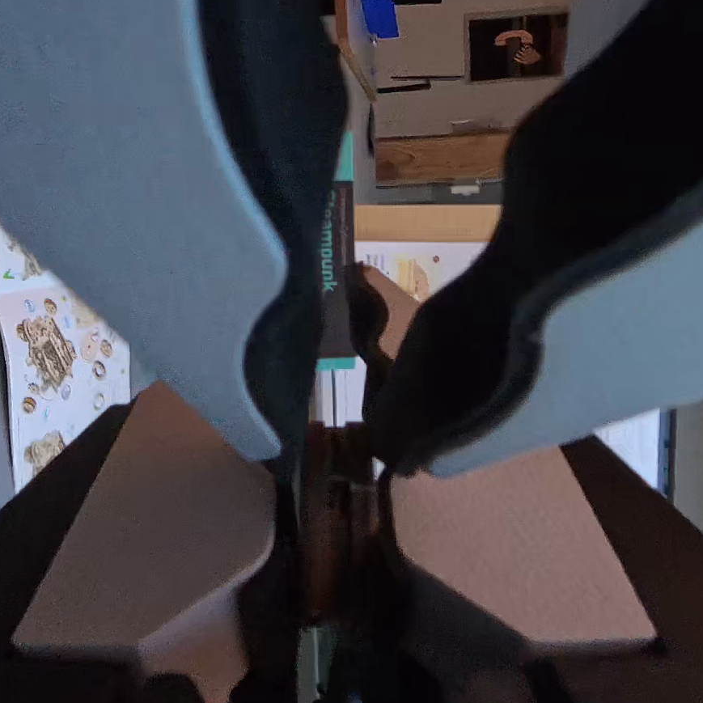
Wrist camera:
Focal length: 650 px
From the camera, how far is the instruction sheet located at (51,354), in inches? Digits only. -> 16.0
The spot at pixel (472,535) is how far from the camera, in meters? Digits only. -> 0.076
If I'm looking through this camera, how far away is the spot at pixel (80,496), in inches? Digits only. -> 3.2
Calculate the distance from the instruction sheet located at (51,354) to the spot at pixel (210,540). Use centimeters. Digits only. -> 37.5
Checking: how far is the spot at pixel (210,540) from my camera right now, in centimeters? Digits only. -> 7.5
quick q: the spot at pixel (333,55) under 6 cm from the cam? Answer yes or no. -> yes
